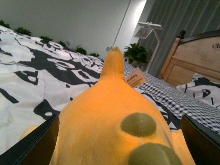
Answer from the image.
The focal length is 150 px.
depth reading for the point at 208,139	0.078 metres
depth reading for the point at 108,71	0.214 metres
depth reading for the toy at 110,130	0.094 metres
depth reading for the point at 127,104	0.134 metres
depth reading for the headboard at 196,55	1.523 metres
